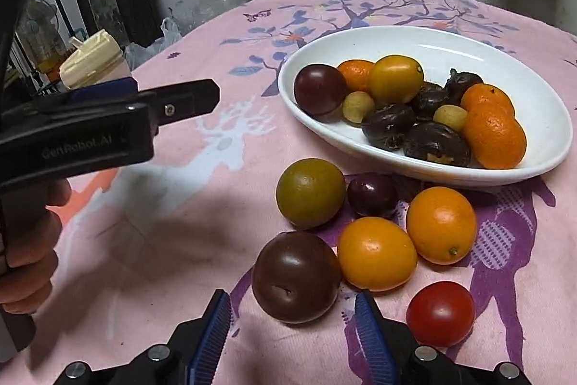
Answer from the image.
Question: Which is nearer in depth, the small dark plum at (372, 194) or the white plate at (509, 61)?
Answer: the small dark plum

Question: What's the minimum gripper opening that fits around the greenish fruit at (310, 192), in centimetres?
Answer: about 4.0 centimetres

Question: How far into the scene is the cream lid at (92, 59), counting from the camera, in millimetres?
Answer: about 232 millimetres

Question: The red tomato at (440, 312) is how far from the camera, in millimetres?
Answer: about 107 millimetres

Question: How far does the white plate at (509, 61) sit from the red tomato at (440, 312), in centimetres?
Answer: about 28.5 centimetres

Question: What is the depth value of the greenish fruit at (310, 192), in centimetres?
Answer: about 15.2 centimetres

